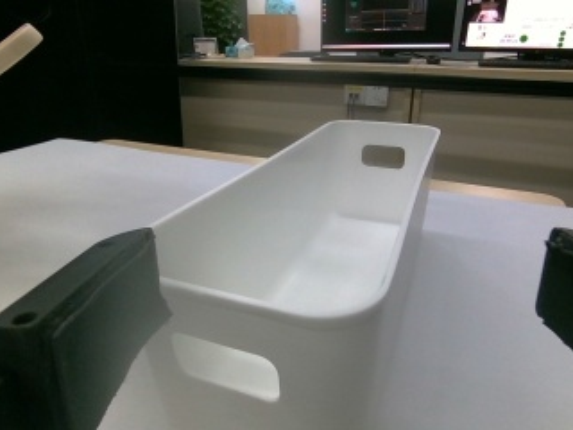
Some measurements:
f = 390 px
Could you estimate how far the white bin near (310,260) is from the camera, in inches?

12.3 in

Give me the range from the camera to the spot at pixel (9,257). [inches]

13.3 in

Report the depth value at the spot at pixel (570,407). [inches]

7.3 in

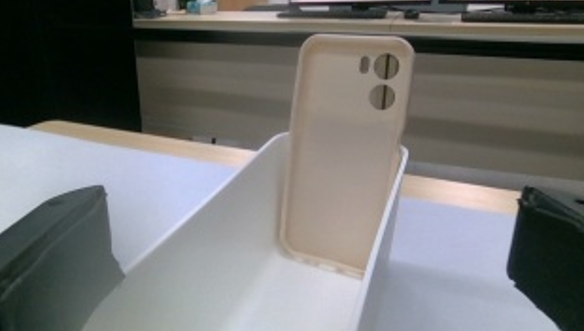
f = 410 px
Could you estimate how far the phone case near (344,154) is from the camera, in inches?

12.0 in

Give me the range from the camera to the bin near (250,324). [inches]

10.4 in

Report the depth value at the spot at pixel (344,29). [inches]

54.1 in

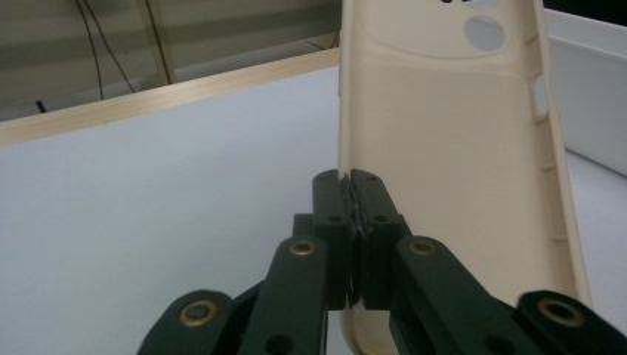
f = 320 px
Could you estimate how far the spot at pixel (512,224) is from the camera, in inches?

4.2 in

Give me the range from the camera to the phone case near (450,148). [inches]

4.5 in

Report the depth value at the spot at pixel (93,290). [inches]

7.7 in

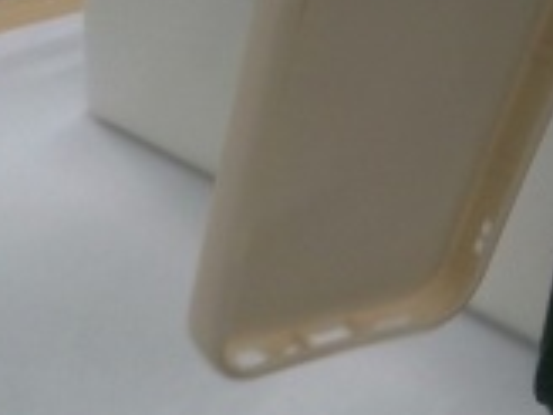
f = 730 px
Could you estimate how far the spot at pixel (82,86) is from the camera, in inches?

15.5 in

Give me the range from the camera to the spot at pixel (318,173). [inches]

6.3 in

Report the depth value at the spot at pixel (173,328). [inches]

10.1 in

